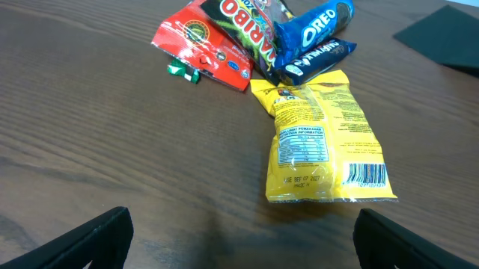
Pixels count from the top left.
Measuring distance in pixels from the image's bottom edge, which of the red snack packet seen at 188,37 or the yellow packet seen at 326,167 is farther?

the red snack packet

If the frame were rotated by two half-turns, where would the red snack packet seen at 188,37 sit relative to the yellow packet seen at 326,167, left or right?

left

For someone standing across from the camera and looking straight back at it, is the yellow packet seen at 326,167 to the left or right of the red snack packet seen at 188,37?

left

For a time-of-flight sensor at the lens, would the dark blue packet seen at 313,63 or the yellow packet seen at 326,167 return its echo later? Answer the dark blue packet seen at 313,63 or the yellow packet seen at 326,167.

the dark blue packet

